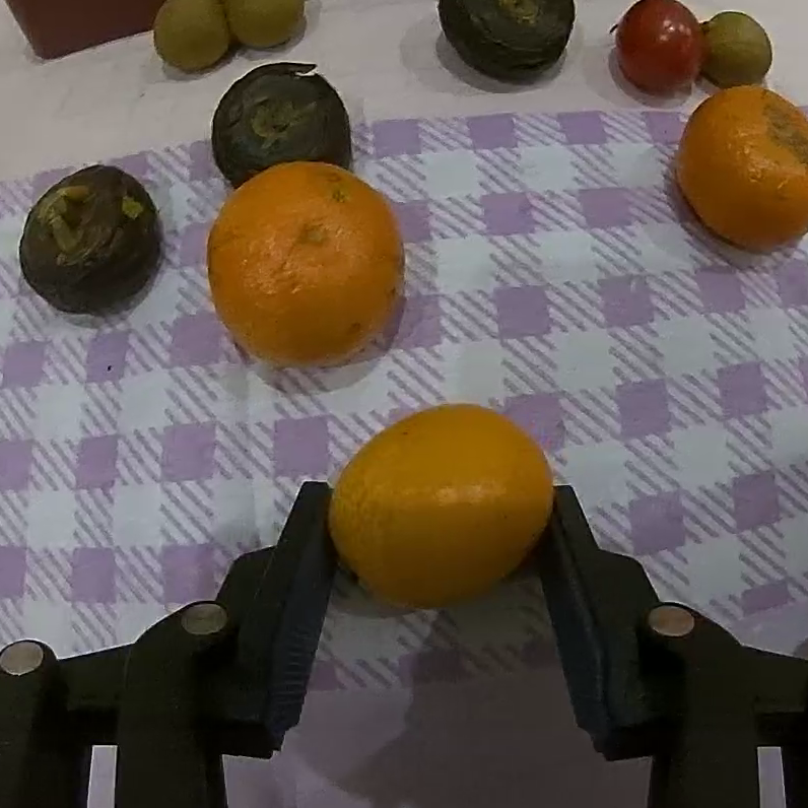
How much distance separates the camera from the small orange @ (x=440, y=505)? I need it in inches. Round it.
Depth: 4in.

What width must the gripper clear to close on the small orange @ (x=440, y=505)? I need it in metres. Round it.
Somewhere near 0.04m.

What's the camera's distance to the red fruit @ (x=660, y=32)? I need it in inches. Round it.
Close to 6in.

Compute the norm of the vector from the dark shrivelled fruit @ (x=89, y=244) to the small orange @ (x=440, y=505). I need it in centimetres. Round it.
approx 10cm

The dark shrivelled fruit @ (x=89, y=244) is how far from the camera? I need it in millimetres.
Roughly 127mm from the viewpoint.

